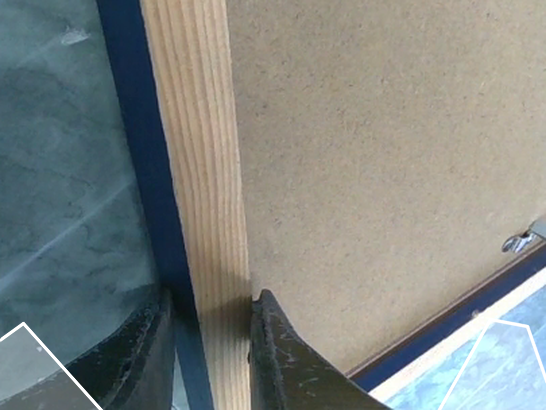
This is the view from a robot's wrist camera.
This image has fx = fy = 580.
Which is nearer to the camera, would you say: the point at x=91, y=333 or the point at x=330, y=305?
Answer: The point at x=91, y=333.
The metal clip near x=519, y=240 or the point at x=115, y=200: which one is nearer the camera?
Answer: The point at x=115, y=200.
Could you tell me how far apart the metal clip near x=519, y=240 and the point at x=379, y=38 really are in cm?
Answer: ~14.3 centimeters.
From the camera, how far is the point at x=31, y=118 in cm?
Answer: ~10.5 centimeters.
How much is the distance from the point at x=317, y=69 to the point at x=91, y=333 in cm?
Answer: ~8.3 centimeters.
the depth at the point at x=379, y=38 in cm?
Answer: ~13.9 centimeters.
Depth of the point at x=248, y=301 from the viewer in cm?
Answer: ~14.4 centimeters.
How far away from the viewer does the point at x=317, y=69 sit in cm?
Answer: ~13.2 centimeters.
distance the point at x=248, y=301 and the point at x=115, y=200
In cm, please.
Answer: ~4.2 centimeters.
